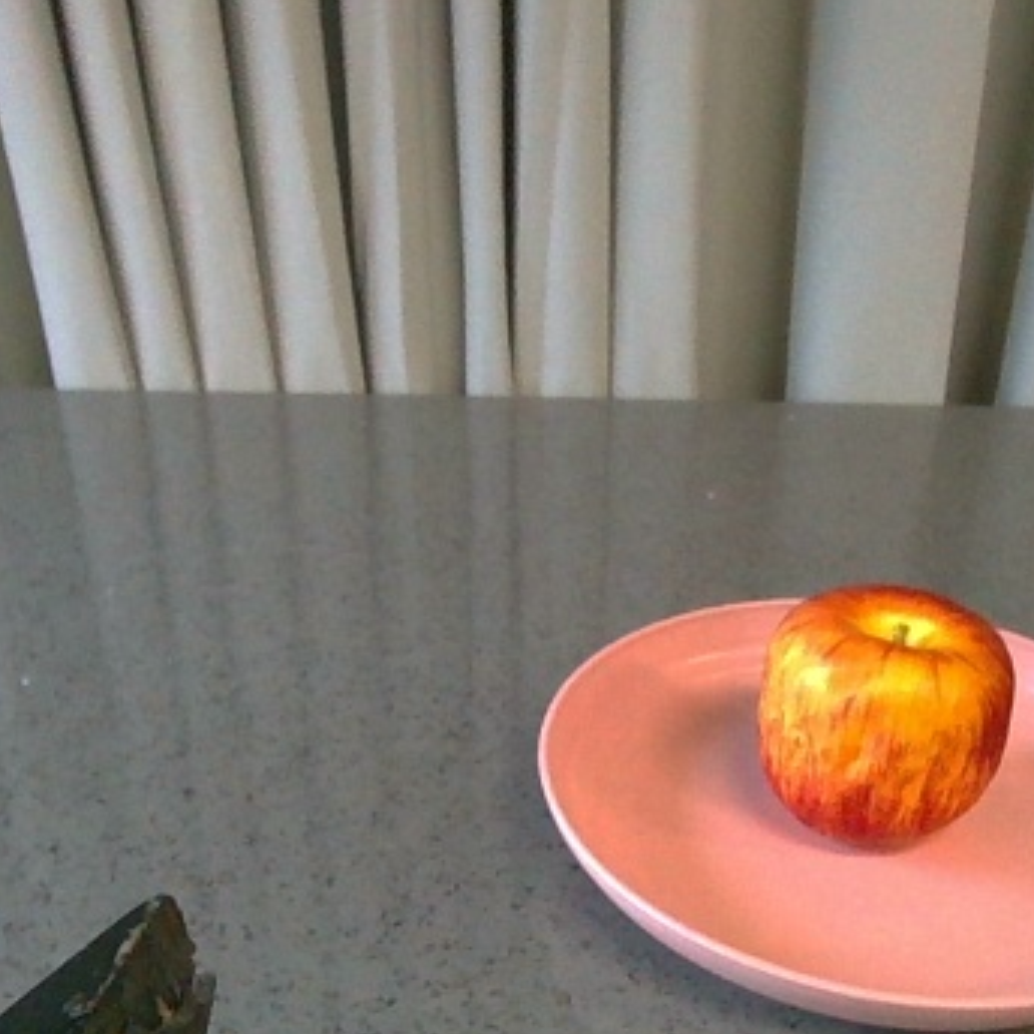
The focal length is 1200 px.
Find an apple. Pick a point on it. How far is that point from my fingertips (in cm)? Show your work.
Where the fingertips would meet: pixel (672, 913), depth ~ 10.2 cm
Apple: pixel (885, 710), depth ~ 30.8 cm
Ahead = object depth - fingertip depth = 30.8 - 10.2 = 20.6 cm
Right of the fingertips ~ 7.3 cm
Down from the fingertips ~ -0.8 cm
Distance = sqrt(ahead**2 + right**2 + down**2) = sqrt(20.6**2 + 7.3**2 + (-0.8)**2) = 21.9 cm
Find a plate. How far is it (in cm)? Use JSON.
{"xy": [1020, 930], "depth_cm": 31.5}
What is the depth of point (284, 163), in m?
0.65
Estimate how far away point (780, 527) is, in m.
0.56
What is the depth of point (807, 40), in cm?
63.9
